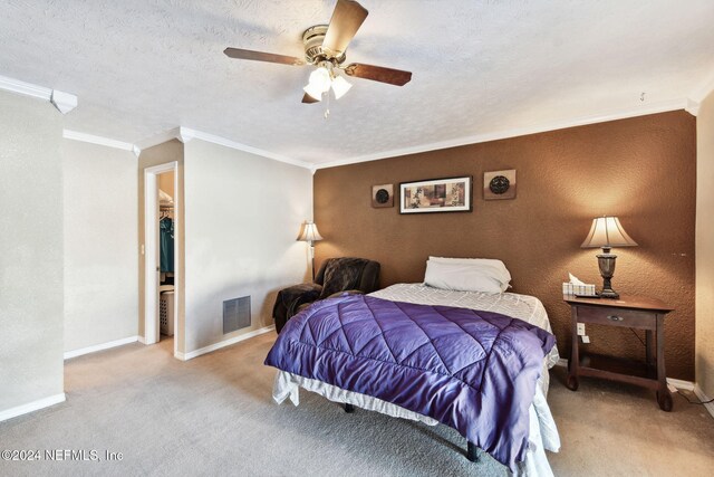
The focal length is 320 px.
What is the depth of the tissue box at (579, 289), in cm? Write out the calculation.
Edge pixels: (562, 288), (596, 291)
Physical size ≈ 28.3 cm
Size in pixels = sqrt((596 - 562)^2 + (291 - 288)^2) = 34 px
Distance from the camera = focal length * physical size / size in pixels = 320 * 28.3 / 34 = 266.4 cm
